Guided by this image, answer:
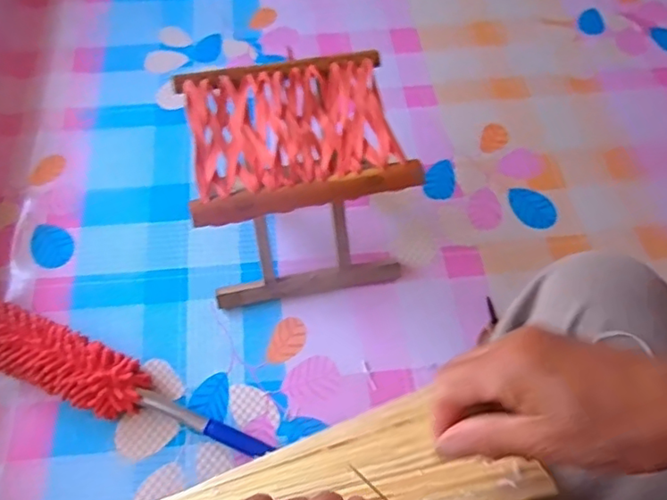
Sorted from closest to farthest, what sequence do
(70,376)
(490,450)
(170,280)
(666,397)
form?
(666,397)
(490,450)
(70,376)
(170,280)

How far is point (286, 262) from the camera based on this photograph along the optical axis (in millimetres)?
902

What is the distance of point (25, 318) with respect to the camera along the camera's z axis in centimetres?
76.6

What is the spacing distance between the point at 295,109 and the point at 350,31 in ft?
1.63

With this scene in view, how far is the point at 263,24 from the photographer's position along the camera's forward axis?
1143 mm

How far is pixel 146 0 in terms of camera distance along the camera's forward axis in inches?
45.62

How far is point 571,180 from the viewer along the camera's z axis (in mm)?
1013

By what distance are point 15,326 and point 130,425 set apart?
20.5 cm

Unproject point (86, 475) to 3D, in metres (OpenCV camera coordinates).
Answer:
(-0.328, 0.298, 0.745)

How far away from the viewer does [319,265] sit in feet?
3.00

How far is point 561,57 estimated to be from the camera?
116.5 centimetres

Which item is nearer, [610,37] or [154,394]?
[154,394]

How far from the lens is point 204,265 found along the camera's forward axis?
0.89m

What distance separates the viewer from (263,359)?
83.3cm

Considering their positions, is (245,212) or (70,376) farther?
(70,376)

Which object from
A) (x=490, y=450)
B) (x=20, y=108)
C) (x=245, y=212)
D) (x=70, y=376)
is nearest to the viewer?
(x=490, y=450)

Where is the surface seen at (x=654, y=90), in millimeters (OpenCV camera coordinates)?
(581, -290, 1067)

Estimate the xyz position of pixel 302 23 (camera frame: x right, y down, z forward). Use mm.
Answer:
(-64, -460, 1153)

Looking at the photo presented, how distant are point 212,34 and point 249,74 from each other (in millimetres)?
447

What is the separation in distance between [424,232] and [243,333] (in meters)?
0.33

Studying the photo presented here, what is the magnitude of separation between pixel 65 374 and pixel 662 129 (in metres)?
1.04

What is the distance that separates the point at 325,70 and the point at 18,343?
0.55 m

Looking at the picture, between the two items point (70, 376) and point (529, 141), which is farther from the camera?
point (529, 141)
